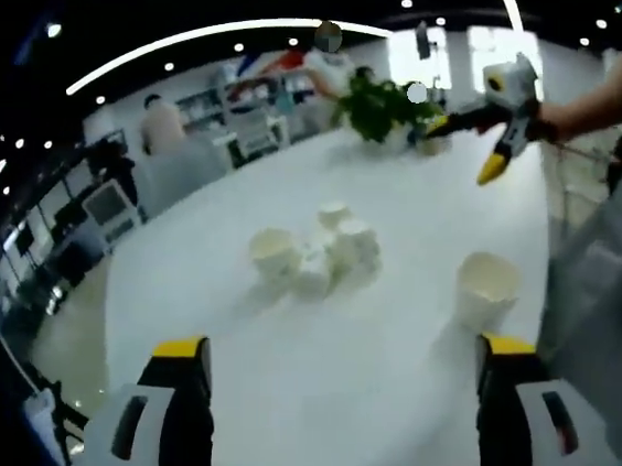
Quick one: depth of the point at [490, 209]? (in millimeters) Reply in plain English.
Looking through the camera, the point at [490, 209] is about 409 mm away.

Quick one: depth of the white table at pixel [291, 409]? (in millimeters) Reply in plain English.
Looking through the camera, the white table at pixel [291, 409] is about 210 mm away.

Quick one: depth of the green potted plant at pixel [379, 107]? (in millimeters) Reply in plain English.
Looking through the camera, the green potted plant at pixel [379, 107] is about 647 mm away.

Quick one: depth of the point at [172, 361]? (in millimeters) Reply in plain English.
Looking through the camera, the point at [172, 361] is about 75 mm away.

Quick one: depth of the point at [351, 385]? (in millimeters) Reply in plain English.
Looking through the camera, the point at [351, 385] is about 221 mm away.

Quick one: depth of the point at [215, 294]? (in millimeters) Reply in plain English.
Looking through the camera, the point at [215, 294] is about 398 mm away.

